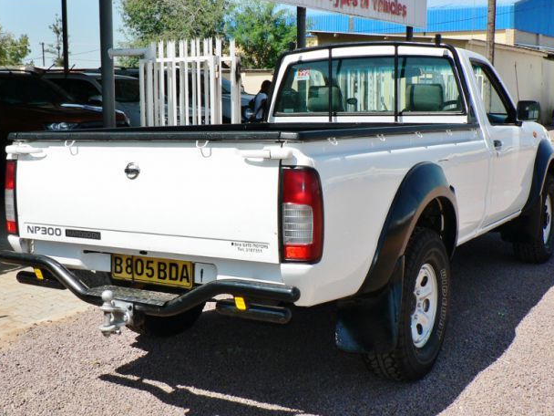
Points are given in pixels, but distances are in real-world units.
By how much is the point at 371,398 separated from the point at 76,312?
9.02 feet

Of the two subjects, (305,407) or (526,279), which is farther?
(526,279)

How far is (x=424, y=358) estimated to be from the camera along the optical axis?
4535mm

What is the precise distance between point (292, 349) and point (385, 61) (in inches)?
95.6

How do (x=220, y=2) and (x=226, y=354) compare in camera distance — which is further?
(x=220, y=2)

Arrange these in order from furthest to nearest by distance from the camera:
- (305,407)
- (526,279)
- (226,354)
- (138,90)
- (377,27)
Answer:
(377,27) → (138,90) → (526,279) → (226,354) → (305,407)

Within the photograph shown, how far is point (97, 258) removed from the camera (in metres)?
4.27

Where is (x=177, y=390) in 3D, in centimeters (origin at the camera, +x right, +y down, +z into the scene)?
(-58, 106, 453)

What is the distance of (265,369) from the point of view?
4.82m

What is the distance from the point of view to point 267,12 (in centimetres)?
5334

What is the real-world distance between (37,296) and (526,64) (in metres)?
29.3

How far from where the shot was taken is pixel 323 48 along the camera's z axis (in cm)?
633

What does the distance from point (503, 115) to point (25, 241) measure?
14.2 feet

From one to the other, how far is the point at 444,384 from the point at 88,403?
202 cm

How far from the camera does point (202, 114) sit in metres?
11.7

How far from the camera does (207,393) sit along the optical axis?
14.6 ft

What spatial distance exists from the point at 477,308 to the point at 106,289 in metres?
3.12

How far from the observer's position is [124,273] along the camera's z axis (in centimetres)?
418

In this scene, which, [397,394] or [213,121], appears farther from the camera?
[213,121]

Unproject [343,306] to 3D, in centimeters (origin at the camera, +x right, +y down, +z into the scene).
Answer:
(35, 52, 410)

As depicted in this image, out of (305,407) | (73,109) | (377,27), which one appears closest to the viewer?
(305,407)

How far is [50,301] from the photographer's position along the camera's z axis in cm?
641

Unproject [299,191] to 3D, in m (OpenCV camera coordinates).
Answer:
(0.10, -0.08, 3.54)
